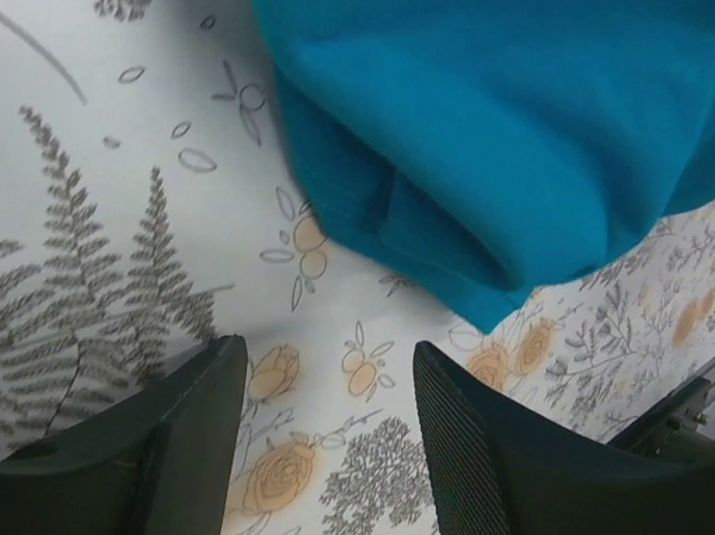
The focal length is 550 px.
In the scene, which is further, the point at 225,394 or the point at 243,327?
the point at 243,327

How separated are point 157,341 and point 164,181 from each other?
0.040m

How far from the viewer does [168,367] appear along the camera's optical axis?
5.46 inches

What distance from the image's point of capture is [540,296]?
25.9 cm

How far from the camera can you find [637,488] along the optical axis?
4.2 centimetres

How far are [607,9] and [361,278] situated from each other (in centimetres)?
9.6

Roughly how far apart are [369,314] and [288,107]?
0.078 meters

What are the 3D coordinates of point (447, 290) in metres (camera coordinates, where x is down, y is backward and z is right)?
(0.007, -0.174, 0.028)

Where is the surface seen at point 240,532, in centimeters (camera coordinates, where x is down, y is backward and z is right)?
(8.6, -17.3, -3.8)

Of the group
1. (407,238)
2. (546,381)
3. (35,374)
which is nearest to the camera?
(35,374)

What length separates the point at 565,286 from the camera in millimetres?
272

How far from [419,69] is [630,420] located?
38.0cm

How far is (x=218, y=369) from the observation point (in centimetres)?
11.6

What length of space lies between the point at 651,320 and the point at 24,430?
368 mm

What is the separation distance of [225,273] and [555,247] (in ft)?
0.274

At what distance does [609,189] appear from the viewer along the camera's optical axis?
0.506ft

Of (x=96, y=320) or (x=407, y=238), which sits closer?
(x=96, y=320)

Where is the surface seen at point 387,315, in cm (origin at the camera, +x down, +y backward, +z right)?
(1.7, -19.0, 1.0)

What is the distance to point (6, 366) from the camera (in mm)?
112

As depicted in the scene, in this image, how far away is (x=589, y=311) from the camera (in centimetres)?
30.0

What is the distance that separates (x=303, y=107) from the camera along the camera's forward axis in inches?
5.12

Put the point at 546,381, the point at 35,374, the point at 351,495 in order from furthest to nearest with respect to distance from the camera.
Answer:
the point at 546,381
the point at 351,495
the point at 35,374

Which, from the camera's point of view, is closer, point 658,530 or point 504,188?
point 658,530
